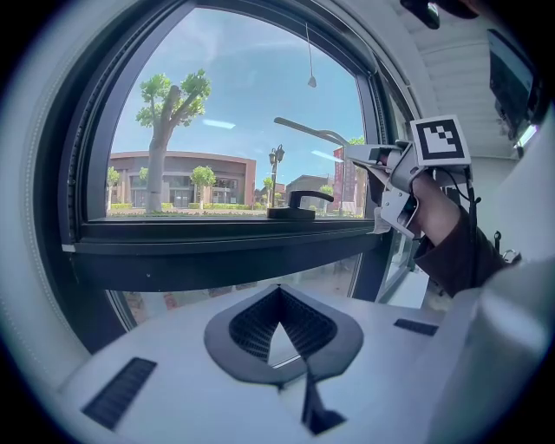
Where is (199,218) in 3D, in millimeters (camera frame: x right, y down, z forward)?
(-120, -7, 186)

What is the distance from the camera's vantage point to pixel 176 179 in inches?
7.94

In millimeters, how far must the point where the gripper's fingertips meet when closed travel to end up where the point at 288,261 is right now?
131

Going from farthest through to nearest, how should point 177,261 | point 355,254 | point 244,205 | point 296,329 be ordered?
point 355,254 → point 244,205 → point 177,261 → point 296,329

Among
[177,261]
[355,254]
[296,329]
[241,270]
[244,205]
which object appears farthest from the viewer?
[355,254]

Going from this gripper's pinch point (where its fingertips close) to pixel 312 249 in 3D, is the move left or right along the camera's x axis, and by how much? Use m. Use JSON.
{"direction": "right", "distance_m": 0.066}

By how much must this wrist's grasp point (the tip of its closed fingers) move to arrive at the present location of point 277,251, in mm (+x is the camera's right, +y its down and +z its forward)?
(-6, -2, 114)

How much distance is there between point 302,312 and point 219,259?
0.478ft

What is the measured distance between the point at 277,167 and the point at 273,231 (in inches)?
6.20

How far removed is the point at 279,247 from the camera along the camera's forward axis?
224mm

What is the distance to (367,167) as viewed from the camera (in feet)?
0.624

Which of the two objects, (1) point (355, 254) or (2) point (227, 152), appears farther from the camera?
(1) point (355, 254)

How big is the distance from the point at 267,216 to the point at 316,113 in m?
0.350

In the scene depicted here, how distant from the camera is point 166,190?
0.195 meters

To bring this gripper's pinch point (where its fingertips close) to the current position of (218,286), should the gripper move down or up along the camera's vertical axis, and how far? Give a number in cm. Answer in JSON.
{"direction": "down", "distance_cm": 5.0}

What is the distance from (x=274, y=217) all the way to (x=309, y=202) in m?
0.115

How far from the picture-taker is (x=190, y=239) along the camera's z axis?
163 millimetres

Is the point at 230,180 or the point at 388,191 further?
the point at 230,180

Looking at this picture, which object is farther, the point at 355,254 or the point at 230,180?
the point at 355,254

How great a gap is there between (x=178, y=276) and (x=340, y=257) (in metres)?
0.351

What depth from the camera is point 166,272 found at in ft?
0.490

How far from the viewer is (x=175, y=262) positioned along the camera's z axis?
0.503 feet

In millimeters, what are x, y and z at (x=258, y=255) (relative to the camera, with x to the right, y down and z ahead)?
(-29, 54, 209)

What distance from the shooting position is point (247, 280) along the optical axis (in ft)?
0.685

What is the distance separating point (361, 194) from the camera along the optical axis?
472mm

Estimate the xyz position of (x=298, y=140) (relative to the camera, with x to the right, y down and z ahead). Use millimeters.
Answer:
(58, -215, 307)

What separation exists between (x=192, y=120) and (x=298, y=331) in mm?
351
